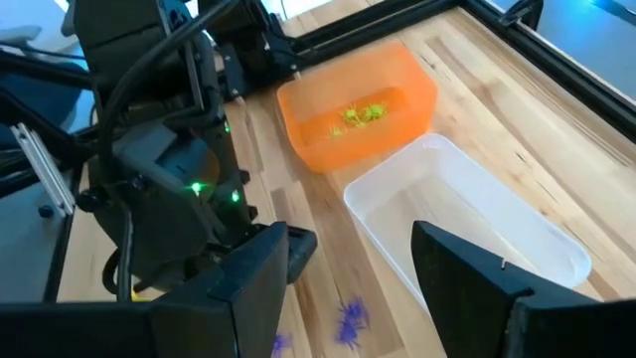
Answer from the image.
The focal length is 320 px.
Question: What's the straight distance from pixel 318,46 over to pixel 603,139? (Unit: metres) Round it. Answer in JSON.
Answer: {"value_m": 0.44}

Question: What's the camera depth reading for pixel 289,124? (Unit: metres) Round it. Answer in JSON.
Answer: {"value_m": 0.42}

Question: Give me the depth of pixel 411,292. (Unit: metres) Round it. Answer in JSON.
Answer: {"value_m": 0.32}

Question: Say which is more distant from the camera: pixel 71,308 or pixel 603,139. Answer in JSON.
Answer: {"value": "pixel 603,139"}

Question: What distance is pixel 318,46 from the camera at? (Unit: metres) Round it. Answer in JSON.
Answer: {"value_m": 0.58}

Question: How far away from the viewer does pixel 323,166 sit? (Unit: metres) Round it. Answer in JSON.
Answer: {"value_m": 0.42}

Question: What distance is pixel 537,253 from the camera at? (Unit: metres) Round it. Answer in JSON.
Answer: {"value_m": 0.30}

